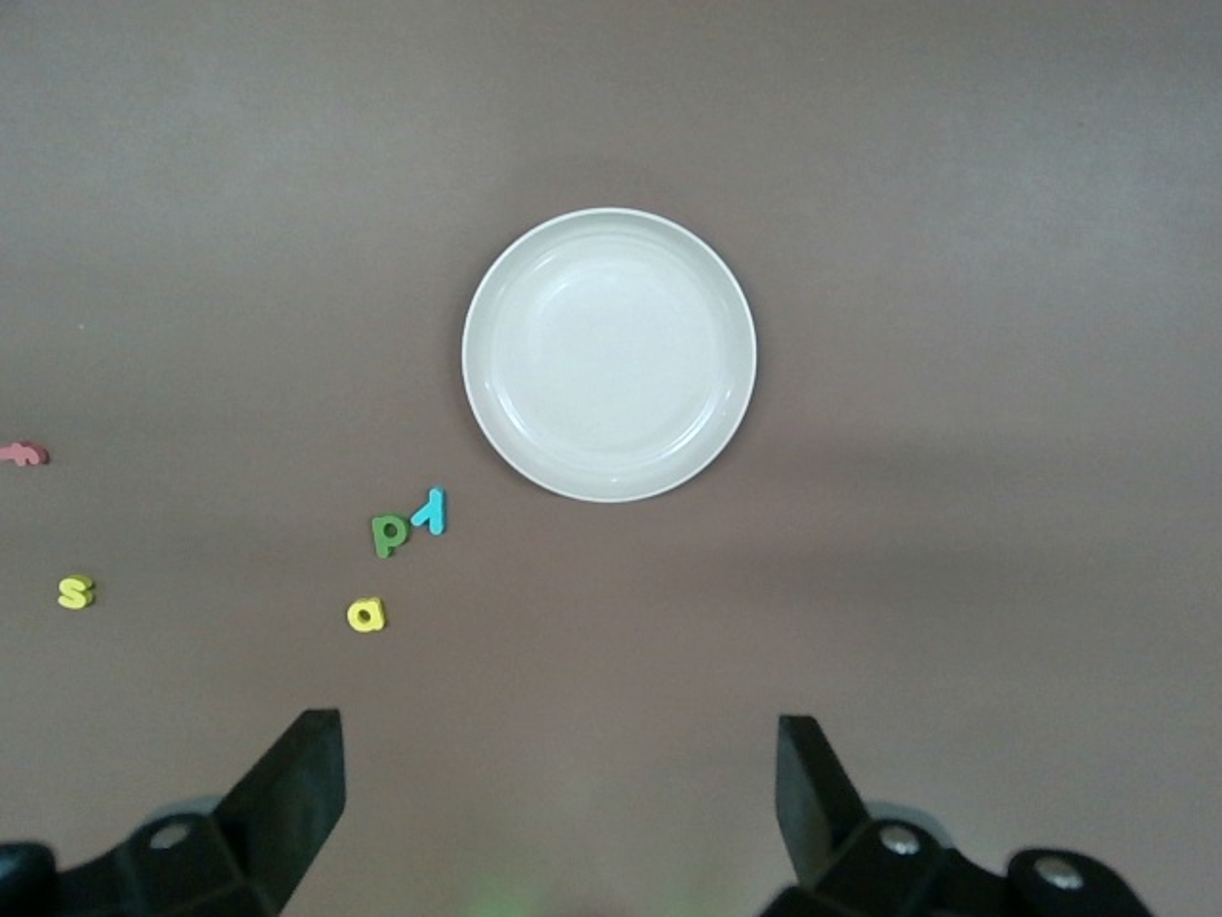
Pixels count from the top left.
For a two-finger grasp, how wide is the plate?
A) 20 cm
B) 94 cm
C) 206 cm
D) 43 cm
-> A) 20 cm
